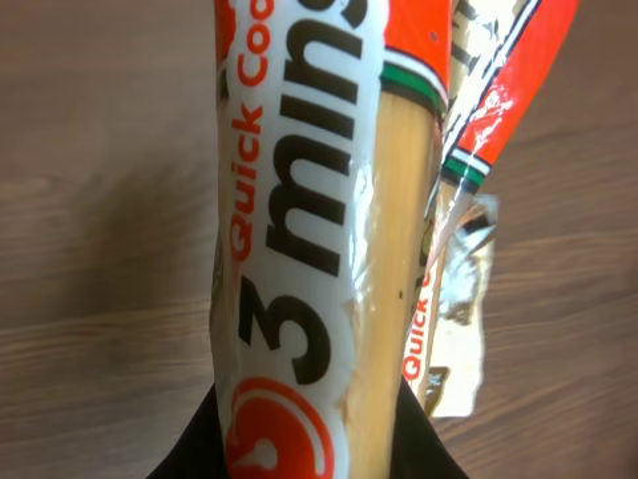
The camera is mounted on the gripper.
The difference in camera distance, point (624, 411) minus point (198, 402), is 0.13 m.
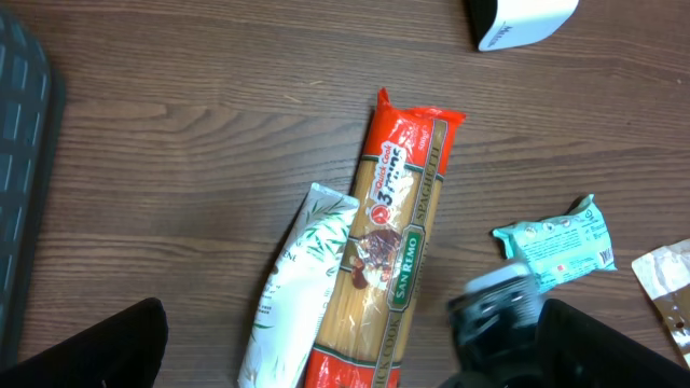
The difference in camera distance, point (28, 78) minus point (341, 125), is -0.10 m.
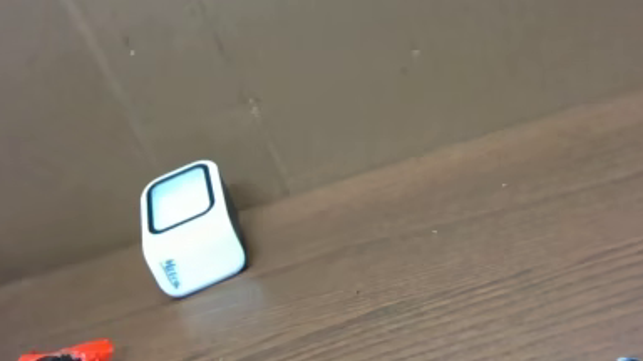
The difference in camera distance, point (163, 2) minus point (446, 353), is 0.24 m.
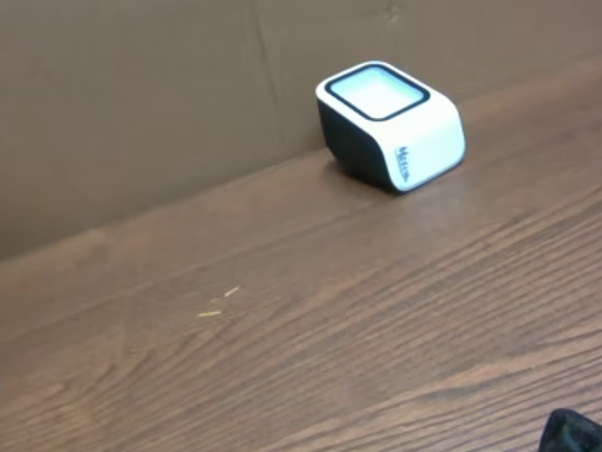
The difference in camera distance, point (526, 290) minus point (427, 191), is -0.14 m.
